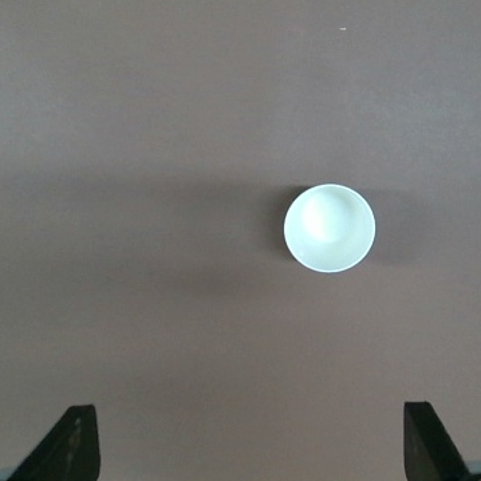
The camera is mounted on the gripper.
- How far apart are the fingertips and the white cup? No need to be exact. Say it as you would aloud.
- three hundred sixty-one millimetres
